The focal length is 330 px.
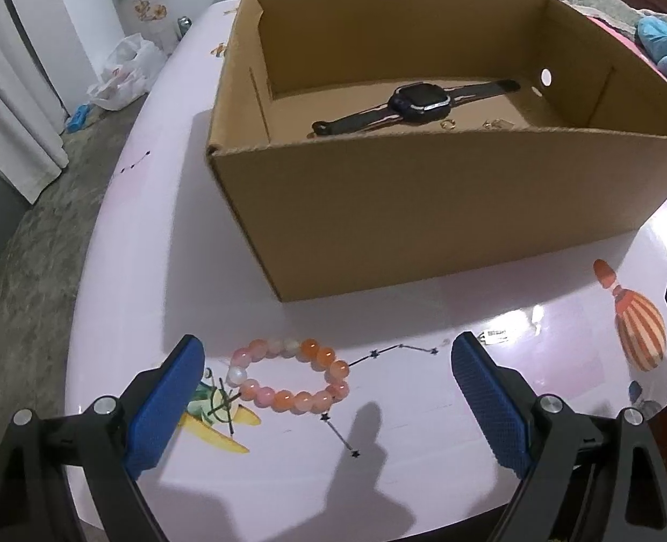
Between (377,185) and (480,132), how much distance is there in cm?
3.7

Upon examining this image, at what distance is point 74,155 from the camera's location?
100.6cm

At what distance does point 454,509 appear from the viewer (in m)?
0.127

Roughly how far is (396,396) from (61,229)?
46.15 inches

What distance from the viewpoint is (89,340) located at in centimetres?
17.4

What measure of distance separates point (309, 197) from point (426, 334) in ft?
0.347

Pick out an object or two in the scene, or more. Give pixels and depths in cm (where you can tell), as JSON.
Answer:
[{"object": "desk", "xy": [434, 444], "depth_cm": 14.4}, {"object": "bead bracelet", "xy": [291, 375]}]

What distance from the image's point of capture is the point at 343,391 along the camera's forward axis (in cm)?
15.8

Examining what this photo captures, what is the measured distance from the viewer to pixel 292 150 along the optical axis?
0.085 m

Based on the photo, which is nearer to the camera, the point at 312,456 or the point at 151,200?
the point at 312,456

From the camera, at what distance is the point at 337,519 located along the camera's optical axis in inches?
5.07

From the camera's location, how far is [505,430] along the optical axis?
6.9 centimetres

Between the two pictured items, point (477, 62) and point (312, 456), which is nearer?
point (312, 456)

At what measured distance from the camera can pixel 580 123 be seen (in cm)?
22.7

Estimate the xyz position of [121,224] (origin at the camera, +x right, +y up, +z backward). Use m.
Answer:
(-0.164, 0.034, -0.216)

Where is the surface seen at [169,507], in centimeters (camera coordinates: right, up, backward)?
(-8.8, -13.1, -12.9)

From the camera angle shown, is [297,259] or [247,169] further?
[297,259]

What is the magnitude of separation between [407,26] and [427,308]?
24.1 centimetres
